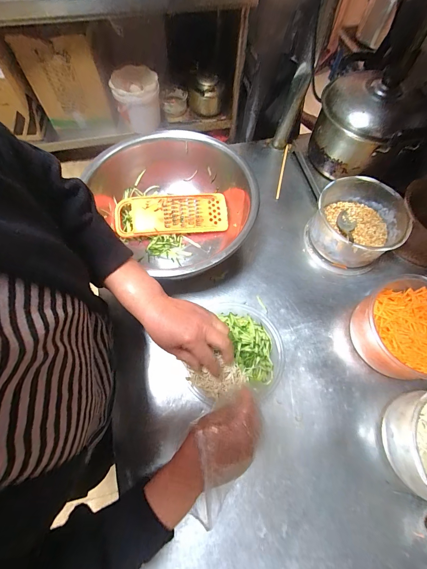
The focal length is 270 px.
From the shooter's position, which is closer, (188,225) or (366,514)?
(366,514)

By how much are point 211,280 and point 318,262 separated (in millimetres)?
234

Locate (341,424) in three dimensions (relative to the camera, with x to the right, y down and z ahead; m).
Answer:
(0.218, 0.239, 0.467)

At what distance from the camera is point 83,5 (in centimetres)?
105.9

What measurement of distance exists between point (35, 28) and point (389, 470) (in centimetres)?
188.6

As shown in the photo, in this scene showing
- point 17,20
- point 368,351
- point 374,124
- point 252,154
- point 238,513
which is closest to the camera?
point 238,513

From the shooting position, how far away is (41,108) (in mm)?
1469

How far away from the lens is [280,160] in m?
0.727

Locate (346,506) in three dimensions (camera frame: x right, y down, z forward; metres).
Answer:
(0.205, 0.342, 0.423)

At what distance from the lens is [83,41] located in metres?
1.238

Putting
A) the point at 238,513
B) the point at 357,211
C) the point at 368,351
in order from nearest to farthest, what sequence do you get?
the point at 238,513, the point at 368,351, the point at 357,211

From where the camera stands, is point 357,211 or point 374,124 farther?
point 357,211

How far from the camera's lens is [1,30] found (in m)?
1.204

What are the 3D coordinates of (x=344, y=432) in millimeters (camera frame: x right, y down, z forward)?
(221, 249, 463)

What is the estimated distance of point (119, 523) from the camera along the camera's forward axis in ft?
0.987

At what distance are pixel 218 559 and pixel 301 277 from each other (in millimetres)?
479

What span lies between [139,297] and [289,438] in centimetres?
34.0

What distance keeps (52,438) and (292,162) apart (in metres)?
0.742

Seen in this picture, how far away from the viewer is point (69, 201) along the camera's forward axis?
12.69 inches

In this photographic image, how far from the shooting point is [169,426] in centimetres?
45.4

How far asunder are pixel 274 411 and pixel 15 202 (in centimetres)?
46.1

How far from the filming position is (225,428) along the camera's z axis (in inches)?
12.42

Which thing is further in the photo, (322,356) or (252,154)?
(252,154)
